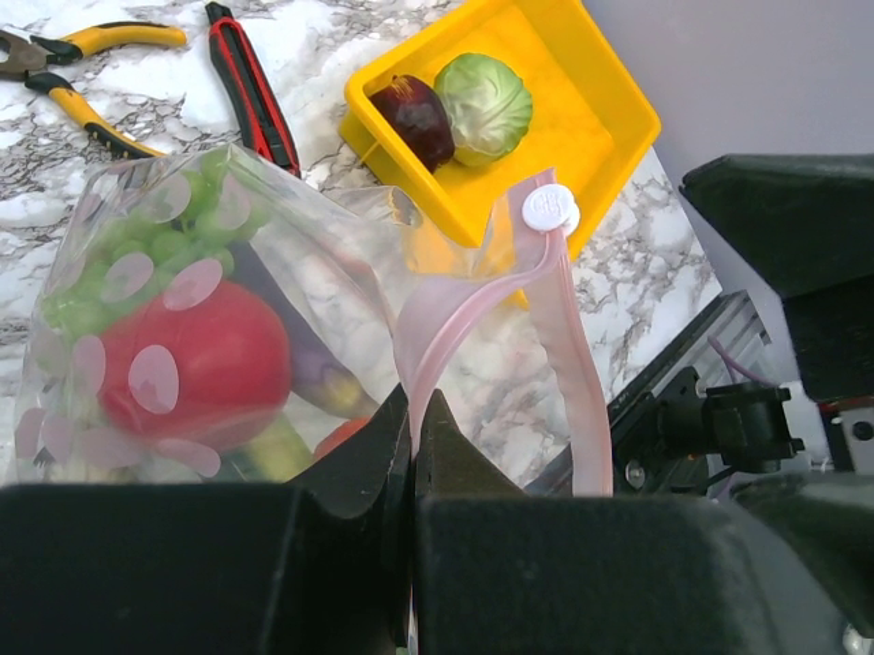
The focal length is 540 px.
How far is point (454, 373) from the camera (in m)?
0.483
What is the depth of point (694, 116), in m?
0.736
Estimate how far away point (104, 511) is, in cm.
3.2
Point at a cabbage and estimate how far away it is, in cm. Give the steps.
Position in the image: (484, 96)
Edges: (471, 53), (501, 155)
Span in pixels = √((501 - 471)² + (155 - 53)²) = 106 px
Real span ≈ 9.3 cm
Depth = focal length · real span / span in pixels = 540 · 9.3 / 106 = 47.4 cm
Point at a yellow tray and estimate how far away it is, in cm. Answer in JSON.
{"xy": [596, 126], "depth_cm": 68.8}
